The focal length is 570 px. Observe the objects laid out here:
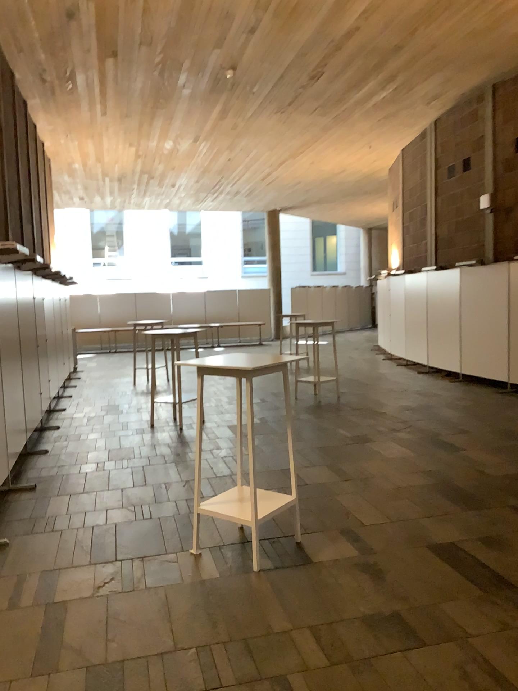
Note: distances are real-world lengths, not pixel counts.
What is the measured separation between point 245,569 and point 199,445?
2.53 feet

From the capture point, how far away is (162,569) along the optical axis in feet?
10.8

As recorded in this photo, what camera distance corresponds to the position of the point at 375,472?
480 centimetres

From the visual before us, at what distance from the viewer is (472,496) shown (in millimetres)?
4211

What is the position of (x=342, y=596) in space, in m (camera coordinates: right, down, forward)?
(0.43, 1.32, 2.94)

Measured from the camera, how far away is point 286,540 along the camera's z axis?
3.61 metres

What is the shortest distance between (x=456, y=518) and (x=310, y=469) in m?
1.42

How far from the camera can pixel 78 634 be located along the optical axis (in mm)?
2688

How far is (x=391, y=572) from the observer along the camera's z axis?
316 centimetres

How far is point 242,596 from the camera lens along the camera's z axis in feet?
9.71

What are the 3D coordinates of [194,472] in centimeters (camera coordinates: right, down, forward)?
(-39, 81, 348)

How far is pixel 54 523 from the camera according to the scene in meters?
4.00

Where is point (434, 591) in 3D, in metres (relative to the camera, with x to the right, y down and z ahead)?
(0.91, 1.30, 2.95)

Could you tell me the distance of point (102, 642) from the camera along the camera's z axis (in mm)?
2617
